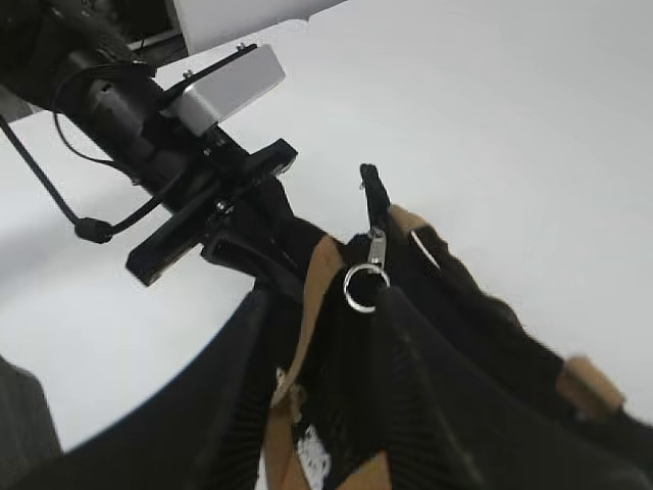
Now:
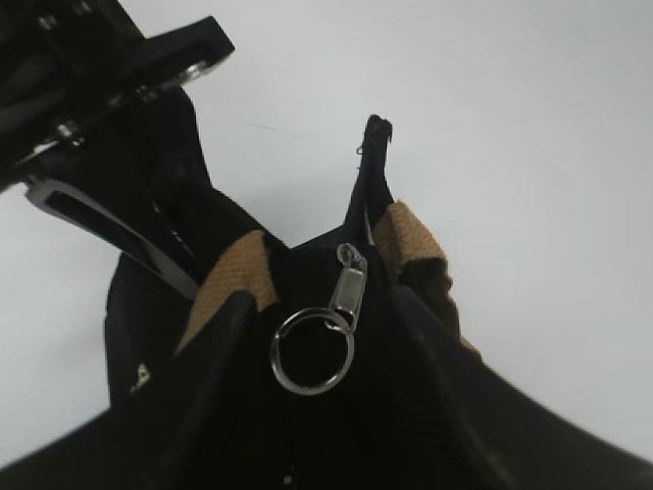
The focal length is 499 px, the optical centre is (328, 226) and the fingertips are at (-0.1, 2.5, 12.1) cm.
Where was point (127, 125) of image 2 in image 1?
[251, 198]
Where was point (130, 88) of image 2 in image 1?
[248, 180]
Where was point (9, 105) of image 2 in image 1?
[193, 197]
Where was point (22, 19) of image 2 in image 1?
[195, 154]
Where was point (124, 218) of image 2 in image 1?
[258, 249]
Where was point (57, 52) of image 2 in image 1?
[213, 163]
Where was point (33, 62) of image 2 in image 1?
[201, 174]
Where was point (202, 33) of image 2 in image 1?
[278, 147]
